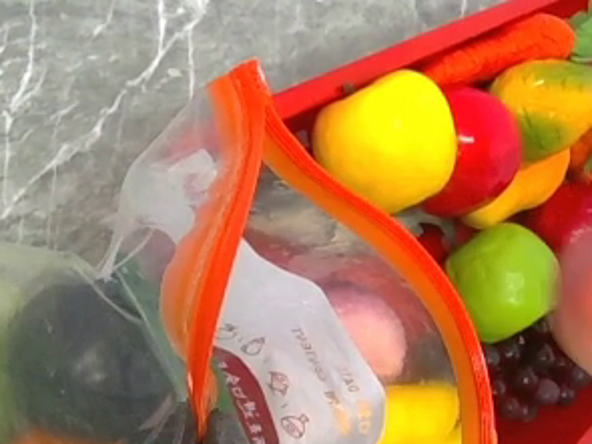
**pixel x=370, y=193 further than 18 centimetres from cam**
Yep

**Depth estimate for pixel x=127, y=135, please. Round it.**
The depth is 44 centimetres.

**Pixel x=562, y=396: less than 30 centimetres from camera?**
Nope

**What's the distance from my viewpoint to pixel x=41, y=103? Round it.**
It's 41 centimetres away.

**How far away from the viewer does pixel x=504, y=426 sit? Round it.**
Around 56 centimetres.

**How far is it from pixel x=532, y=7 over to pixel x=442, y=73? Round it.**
My estimate is 10 centimetres.

